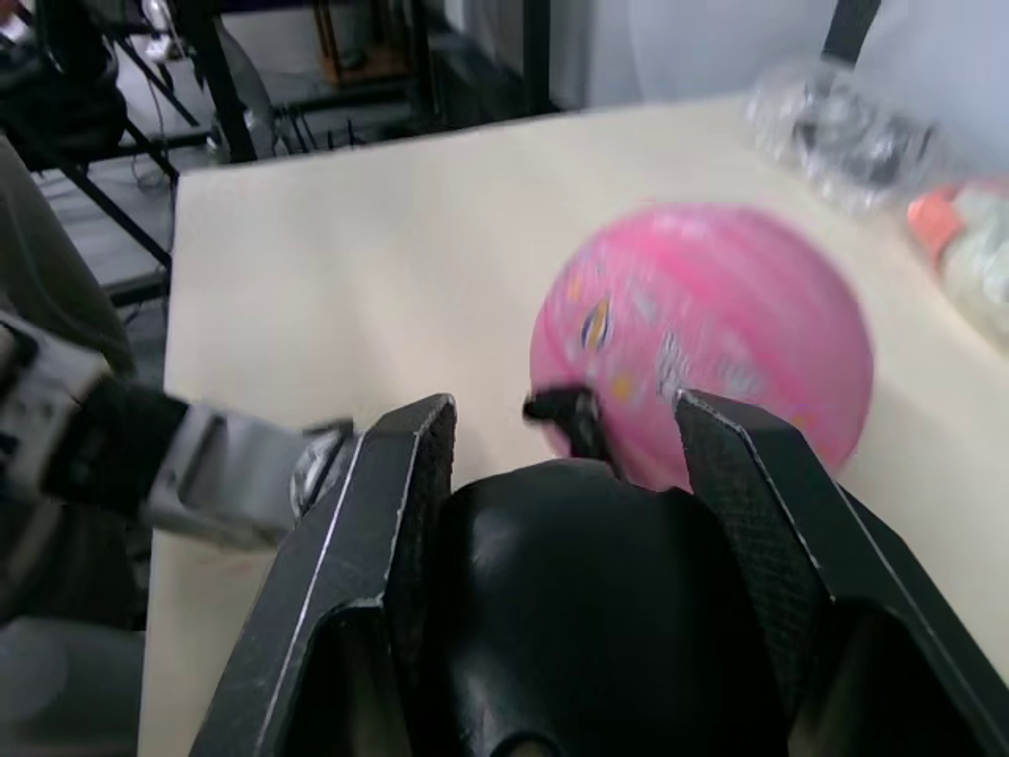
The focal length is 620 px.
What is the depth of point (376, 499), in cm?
6.8
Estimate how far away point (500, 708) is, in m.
0.061
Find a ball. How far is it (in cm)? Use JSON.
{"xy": [710, 298], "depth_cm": 26.1}
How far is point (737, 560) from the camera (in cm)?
7.5
